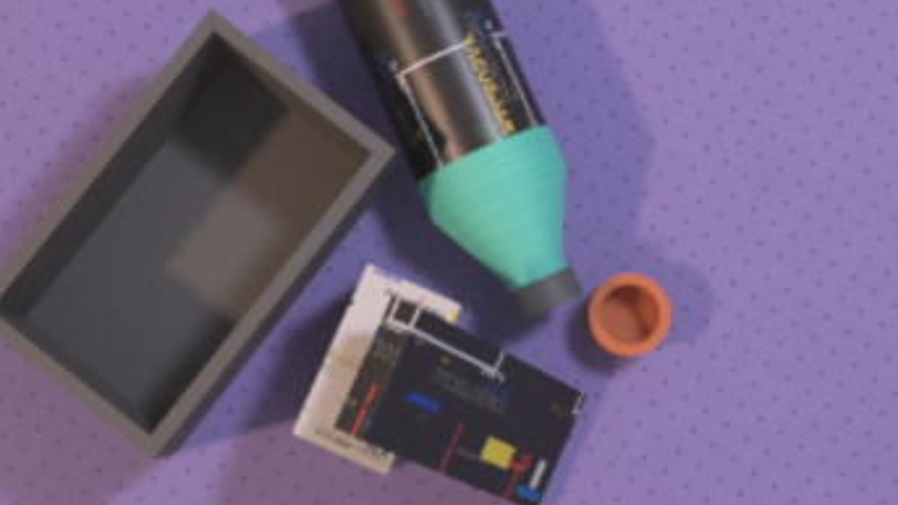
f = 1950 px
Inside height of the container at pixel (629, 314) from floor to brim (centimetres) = 1.9
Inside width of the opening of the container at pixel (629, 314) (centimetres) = 2.6
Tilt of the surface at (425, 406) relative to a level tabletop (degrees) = 52
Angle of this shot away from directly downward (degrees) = 5
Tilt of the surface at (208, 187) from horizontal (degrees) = 0
